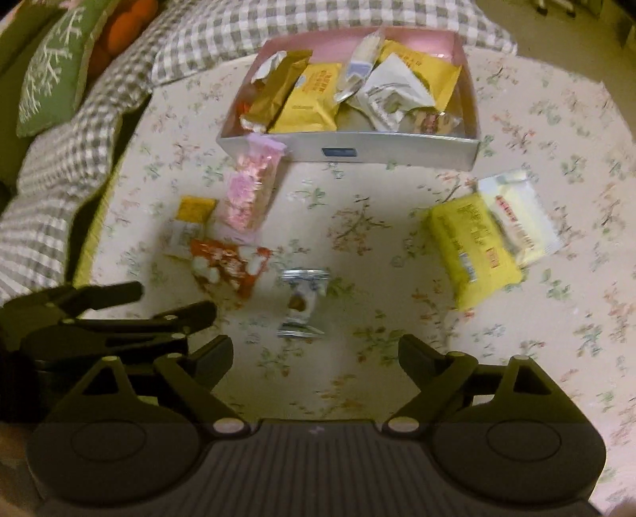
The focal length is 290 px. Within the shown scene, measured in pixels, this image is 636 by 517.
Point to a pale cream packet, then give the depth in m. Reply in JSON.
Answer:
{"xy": [521, 217], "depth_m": 0.203}

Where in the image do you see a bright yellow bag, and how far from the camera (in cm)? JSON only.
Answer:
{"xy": [473, 251], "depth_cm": 19.6}

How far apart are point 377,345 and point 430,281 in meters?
0.065

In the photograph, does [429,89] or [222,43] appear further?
[222,43]

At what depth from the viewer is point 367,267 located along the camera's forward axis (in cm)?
23.9

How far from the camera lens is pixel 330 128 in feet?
0.838

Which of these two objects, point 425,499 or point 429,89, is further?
point 429,89

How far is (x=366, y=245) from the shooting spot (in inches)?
9.60

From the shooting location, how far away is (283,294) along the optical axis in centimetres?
25.5

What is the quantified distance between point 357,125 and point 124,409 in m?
0.301

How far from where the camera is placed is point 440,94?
229 mm

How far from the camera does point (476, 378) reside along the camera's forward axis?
7.5 centimetres

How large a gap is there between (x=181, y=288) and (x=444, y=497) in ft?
0.968

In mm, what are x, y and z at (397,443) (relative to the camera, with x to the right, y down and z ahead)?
(16, 34, 50)

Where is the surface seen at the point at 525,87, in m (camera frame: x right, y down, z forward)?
(0.263, -0.229, 0.244)

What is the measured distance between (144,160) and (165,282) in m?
0.201

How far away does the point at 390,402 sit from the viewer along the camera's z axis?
0.669 feet

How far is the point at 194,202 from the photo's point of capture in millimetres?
298

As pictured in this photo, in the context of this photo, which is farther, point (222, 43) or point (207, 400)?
point (222, 43)
